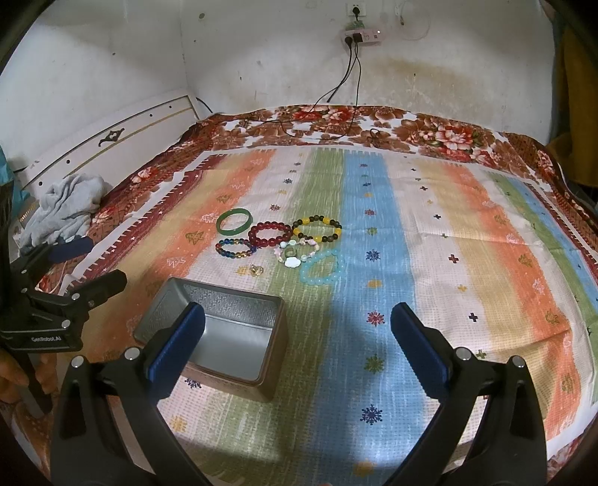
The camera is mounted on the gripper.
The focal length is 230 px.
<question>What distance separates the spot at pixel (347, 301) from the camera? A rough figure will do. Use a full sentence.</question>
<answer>The camera depth at the spot at pixel (347, 301) is 284 millimeters.</answer>
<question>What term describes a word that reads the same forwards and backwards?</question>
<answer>A palindrome</answer>
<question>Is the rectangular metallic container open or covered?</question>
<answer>Open at the top</answer>
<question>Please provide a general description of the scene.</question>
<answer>Several bracelets lie beside a rectangular metallic container on a cloth with colourful stripes, which is spread over a red and brown floral fabric. Black gripper jaws with dark blue pads are visible in the foreground, and another gripper appears on the left with part of a hand. Behind them are pale, stained walls, with cables hanging from an electrical outlet.</answer>
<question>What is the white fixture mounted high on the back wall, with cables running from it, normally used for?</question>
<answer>It is normally used to supply electrical power to devices that are plugged into it.</answer>
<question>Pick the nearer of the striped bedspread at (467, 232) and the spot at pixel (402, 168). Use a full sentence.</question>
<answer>Comparing the striped bedspread at (467, 232) and the spot at pixel (402, 168), the smaller distance from the camera belongs to the striped bedspread at (467, 232).</answer>
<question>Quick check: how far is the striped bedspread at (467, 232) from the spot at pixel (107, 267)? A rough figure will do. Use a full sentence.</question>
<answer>The segment joining the striped bedspread at (467, 232) and the spot at pixel (107, 267) has a length of 721 millimeters.</answer>
